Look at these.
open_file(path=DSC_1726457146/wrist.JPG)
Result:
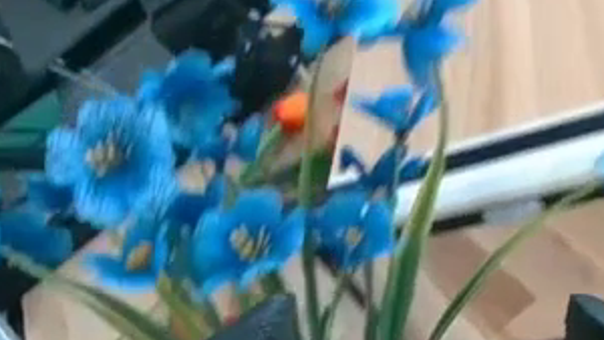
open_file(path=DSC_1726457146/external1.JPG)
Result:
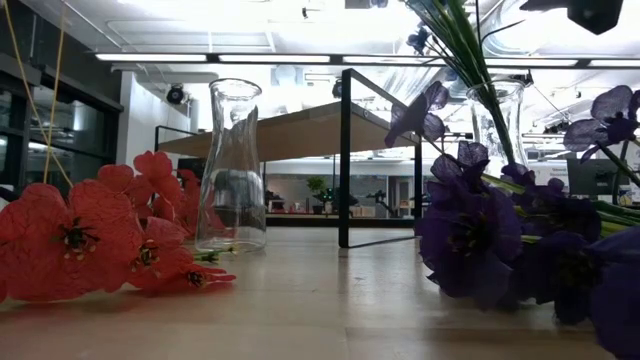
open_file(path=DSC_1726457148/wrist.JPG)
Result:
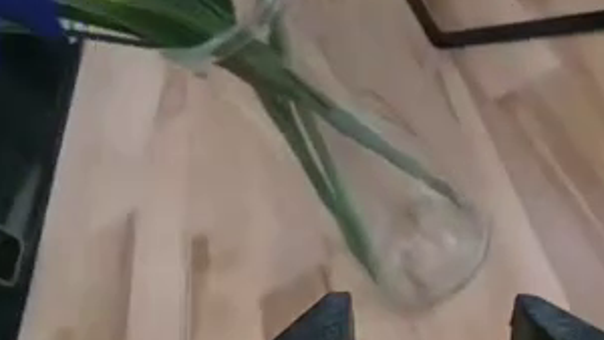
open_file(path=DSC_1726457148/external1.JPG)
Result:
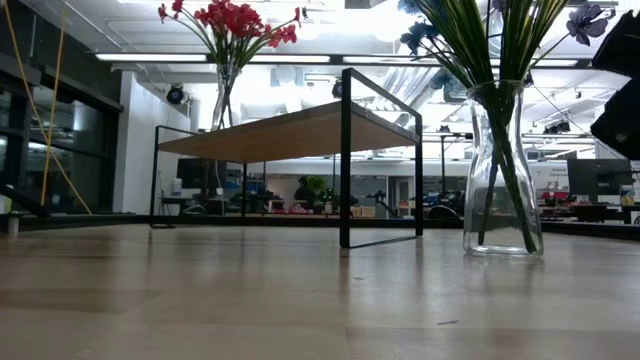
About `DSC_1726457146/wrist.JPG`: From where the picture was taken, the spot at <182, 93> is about 20.6 centimetres away.
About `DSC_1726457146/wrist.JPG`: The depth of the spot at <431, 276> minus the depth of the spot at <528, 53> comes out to 11.9 centimetres.
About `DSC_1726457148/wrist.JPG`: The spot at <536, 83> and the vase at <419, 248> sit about 9.7 centimetres from each other.
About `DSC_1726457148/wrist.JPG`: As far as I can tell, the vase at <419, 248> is 28.0 centimetres from the camera.
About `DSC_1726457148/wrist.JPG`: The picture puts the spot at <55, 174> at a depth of 53.4 centimetres.
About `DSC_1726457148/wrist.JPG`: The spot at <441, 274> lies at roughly 26.4 centimetres from the camera.
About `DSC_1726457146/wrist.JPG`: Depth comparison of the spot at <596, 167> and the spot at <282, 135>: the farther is the spot at <282, 135>.
